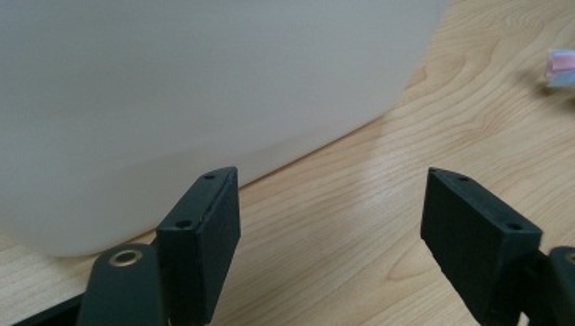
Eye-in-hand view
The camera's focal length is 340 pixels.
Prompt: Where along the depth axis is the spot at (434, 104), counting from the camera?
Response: 10.7 in

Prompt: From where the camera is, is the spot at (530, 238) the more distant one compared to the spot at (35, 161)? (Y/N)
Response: N

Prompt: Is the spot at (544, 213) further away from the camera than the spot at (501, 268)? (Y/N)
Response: Y

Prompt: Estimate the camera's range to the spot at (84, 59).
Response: 3.7 in

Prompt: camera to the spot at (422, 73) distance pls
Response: 11.6 in

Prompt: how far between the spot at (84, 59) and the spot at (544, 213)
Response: 10.4 in

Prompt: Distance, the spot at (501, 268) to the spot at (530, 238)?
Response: 0.3 in

